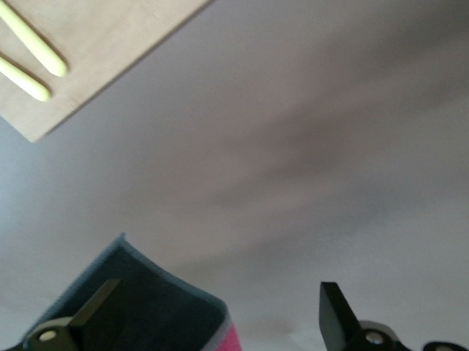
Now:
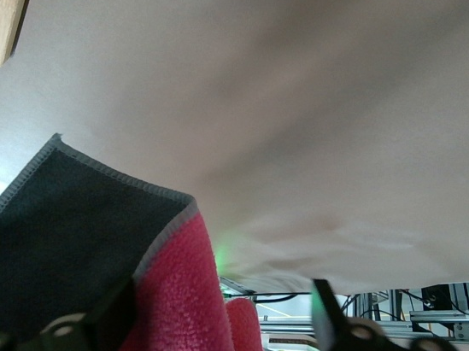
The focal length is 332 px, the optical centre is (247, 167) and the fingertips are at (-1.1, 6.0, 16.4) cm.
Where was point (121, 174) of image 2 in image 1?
[165, 272]
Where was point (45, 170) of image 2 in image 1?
[110, 262]
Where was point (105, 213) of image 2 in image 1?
[150, 305]
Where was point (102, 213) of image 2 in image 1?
[147, 305]
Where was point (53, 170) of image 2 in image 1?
[114, 263]
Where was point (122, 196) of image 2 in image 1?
[164, 292]
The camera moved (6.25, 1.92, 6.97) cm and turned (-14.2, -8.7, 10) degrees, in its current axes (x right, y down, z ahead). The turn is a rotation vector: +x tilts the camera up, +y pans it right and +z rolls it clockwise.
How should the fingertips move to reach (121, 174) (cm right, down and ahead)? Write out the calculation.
Match in image 1: (165, 272)
Lens distortion: small
With the camera's turn undone = (165, 272) rotated by (14.2, 8.7, -10) degrees = (231, 193)
Parallax in x = 231 - 121 = 110 px
Pixels from centre = 231 - 247 = -16 px
Depth = (focal length · move right - pixels from centre · move ahead) / parallax = (332 · 6.25 - (-16) · 6.97) / 110 = (2075 - (-111.52)) / 110 = 2186.52 / 110 = 19.9 cm
Right of the camera = (x - centre x) · depth / focal length = (121 - 247) · 19.9 / 332 = -7.6 cm
Down from the camera = (y - centre y) · depth / focal length = (174 - 167) · 19.9 / 332 = 0.4 cm
From the fingertips = (right, down, depth) - fingertips = (-7.6, 0.4, 19.9) - (-1.1, 6.0, 16.4) = (-6.5, -5.6, 3.5) cm
Between the fingers? no
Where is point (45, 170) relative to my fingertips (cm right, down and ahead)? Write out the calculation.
Match in image 1: (110, 262)
Lens distortion: small
With the camera's turn undone = (110, 262) rotated by (14.2, 8.7, -10) degrees = (180, 191)
Parallax in x = 180 - 45 = 135 px
Pixels from centre = 180 - 247 = -67 px
Depth = (focal length · move right - pixels from centre · move ahead) / parallax = (332 · 6.25 - (-67) · 6.97) / 135 = (2075 - (-466.99)) / 135 = 2541.99 / 135 = 18.8 cm
Right of the camera = (x - centre x) · depth / focal length = (45 - 247) · 18.8 / 332 = -11.4 cm
Down from the camera = (y - centre y) · depth / focal length = (170 - 167) · 18.8 / 332 = 0.2 cm
From the fingertips = (right, down, depth) - fingertips = (-11.4, 0.2, 18.8) - (-1.1, 6.0, 16.4) = (-10.3, -5.8, 2.4) cm
Between the fingers? no
